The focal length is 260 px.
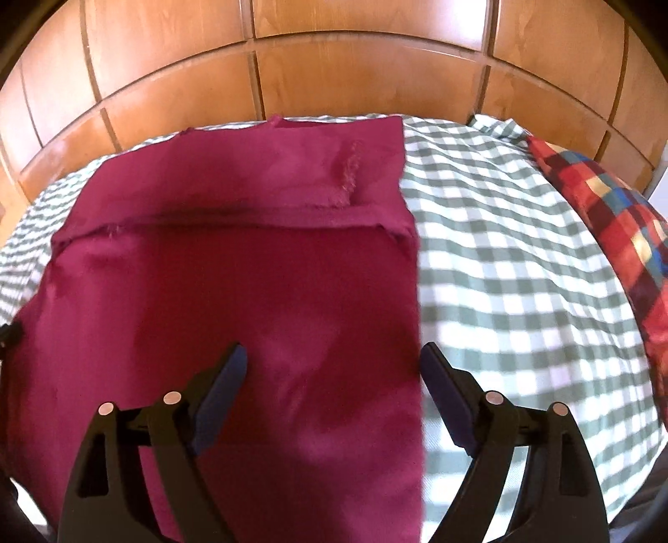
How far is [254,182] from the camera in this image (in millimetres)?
187

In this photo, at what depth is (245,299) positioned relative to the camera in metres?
0.146

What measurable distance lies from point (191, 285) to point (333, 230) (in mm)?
103

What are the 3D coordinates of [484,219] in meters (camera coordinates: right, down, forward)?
(0.132, -0.055, 0.197)

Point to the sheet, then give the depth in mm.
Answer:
[522,293], 152 mm

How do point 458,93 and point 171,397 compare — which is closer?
point 171,397

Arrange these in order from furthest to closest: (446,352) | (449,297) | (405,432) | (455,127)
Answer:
(455,127) → (449,297) → (446,352) → (405,432)

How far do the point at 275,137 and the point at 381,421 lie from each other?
24.5 cm

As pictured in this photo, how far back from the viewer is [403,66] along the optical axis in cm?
30.1

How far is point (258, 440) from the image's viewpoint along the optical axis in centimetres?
10.3

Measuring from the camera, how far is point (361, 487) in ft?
0.299

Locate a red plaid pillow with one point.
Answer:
[606,209]

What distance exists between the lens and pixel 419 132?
11.63 inches

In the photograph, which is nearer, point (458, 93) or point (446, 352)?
point (446, 352)

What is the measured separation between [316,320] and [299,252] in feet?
0.157

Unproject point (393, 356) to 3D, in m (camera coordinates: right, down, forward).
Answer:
(0.031, 0.039, 0.128)

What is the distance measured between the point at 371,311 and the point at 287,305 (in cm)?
4.8

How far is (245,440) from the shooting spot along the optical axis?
10.2 cm

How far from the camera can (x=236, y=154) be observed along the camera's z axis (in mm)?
200
